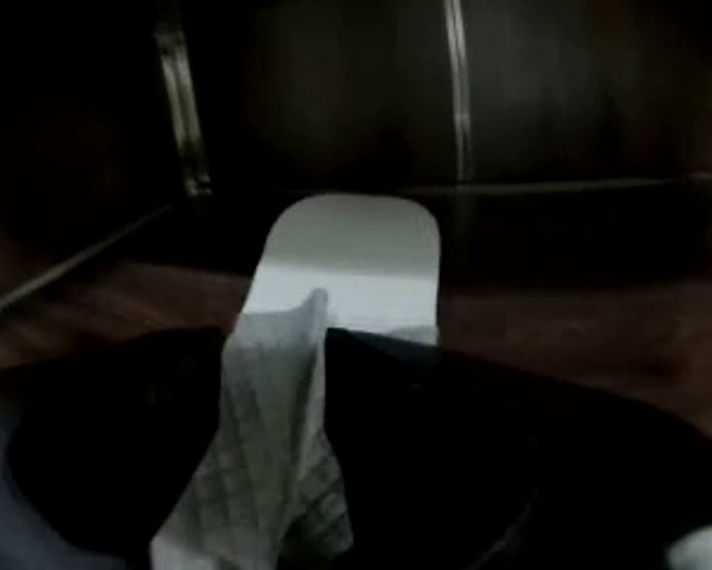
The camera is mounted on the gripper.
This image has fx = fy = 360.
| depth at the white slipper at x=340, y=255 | 22 cm |
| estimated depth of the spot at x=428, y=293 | 20 cm |
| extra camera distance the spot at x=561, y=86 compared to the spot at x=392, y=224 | 7 cm |
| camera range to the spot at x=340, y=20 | 31 cm |
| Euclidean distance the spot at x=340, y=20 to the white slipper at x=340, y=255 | 27 cm |
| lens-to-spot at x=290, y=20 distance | 32 cm |
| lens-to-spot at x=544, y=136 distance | 35 cm |
